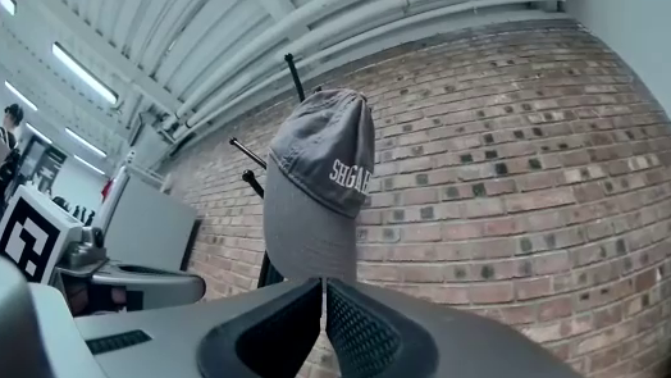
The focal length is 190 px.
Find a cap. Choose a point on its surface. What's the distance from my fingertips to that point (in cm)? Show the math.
Where the fingertips would meet: pixel (312, 270), depth ≈ 10.7 cm
Cap: pixel (322, 151), depth ≈ 19.3 cm
Forward = object depth − fingertip depth = 19.3 − 10.7 = 8.6 cm
Right of the fingertips ≈ 0.5 cm
Down from the fingertips ≈ -8.1 cm
Straight-line distance = √(forward² + right² + down²) = √(8.6² + 0.5² + (-8.1)²) = 11.8 cm
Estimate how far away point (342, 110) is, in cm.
23.2
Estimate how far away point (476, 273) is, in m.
0.401
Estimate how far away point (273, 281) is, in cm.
34.3
